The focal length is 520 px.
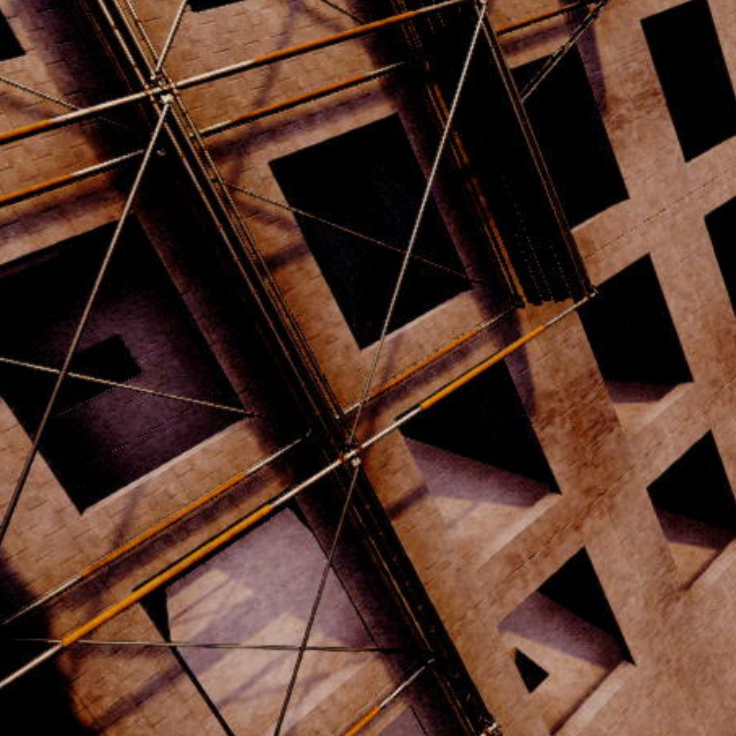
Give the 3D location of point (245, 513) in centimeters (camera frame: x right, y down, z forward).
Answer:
(-160, 190, 696)

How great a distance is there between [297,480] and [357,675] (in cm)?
306

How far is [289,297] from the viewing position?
7087mm

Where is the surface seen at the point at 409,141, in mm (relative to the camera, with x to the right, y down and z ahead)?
(637, -3432, 7732)

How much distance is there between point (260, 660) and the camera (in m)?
9.55

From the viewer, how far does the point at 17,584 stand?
601 cm

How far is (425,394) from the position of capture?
7.97m

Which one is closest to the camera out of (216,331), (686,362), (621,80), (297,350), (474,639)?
(297,350)

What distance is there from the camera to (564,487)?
913cm

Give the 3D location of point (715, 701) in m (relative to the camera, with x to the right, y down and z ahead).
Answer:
(7.38, 7.03, 10.95)

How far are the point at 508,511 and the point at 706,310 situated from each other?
5.85 metres

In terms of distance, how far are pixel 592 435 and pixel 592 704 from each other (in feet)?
16.7

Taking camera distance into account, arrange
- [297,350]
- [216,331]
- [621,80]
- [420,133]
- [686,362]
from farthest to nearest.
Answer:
[686,362]
[621,80]
[420,133]
[216,331]
[297,350]

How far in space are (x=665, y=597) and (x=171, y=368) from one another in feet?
41.4

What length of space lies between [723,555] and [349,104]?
12.0 m

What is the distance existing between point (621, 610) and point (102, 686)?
8662 millimetres

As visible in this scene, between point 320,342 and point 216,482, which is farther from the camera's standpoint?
point 320,342

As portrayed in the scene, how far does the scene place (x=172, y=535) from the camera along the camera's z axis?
21.7 ft

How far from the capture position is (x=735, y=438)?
1098 cm

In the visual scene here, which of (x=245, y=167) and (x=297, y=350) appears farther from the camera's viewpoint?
(x=245, y=167)

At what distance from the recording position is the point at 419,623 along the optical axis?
24.1 feet

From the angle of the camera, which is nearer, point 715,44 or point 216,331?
point 216,331

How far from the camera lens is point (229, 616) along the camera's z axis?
37.3 feet
